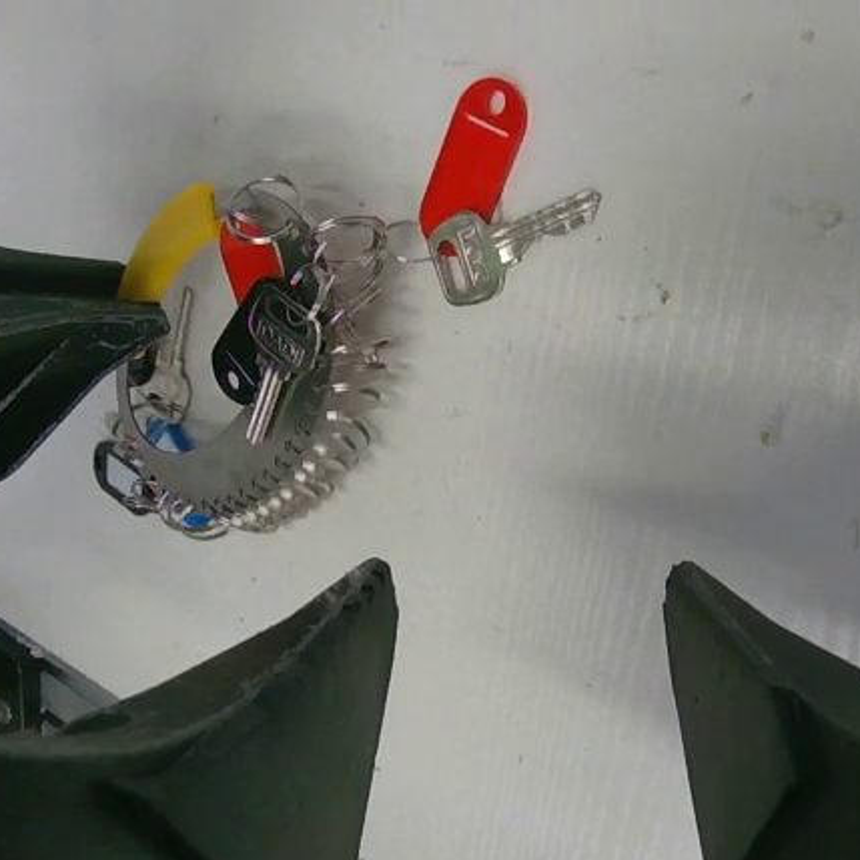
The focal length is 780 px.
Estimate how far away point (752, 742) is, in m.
0.091
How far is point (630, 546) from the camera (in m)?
0.208
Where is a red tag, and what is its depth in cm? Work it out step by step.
Position in the image: (488, 121)
Edges: (456, 214), (504, 80)
Size in pixels = √((504 − 456)² + (214 − 80)²) = 142 px
Actual size ≈ 3.7 cm
Distance = focal length × actual size ÷ size in pixels = 780 × 3.7 ÷ 142 = 20.3 cm
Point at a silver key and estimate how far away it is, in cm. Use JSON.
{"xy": [470, 249], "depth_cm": 21.3}
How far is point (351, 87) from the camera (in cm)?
23.7
